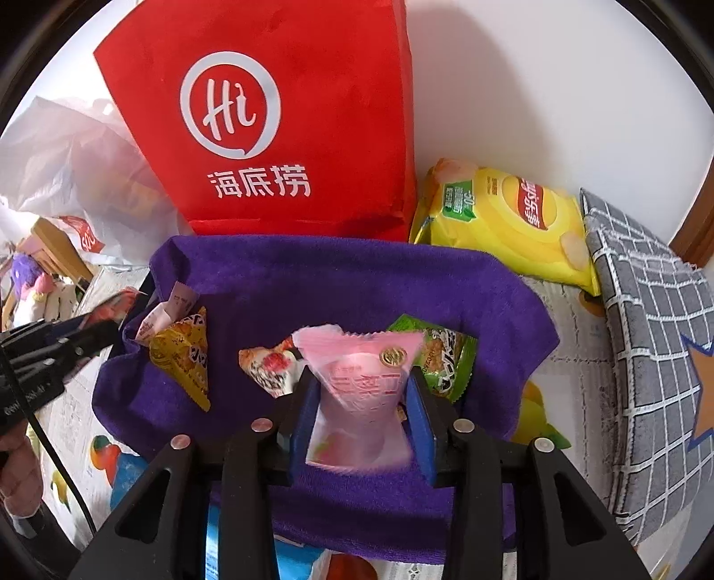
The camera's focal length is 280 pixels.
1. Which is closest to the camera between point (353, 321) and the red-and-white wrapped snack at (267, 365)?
the red-and-white wrapped snack at (267, 365)
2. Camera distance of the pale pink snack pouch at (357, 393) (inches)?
4.1 inches
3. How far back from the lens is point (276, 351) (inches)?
5.4 inches
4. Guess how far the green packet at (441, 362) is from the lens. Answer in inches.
5.8 inches
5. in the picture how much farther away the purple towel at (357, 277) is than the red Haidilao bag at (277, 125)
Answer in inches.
3.4 inches
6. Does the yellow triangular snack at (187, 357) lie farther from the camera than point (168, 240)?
no
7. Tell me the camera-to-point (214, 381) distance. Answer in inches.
7.6 inches
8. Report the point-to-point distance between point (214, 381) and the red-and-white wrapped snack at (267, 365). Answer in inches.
3.9 inches
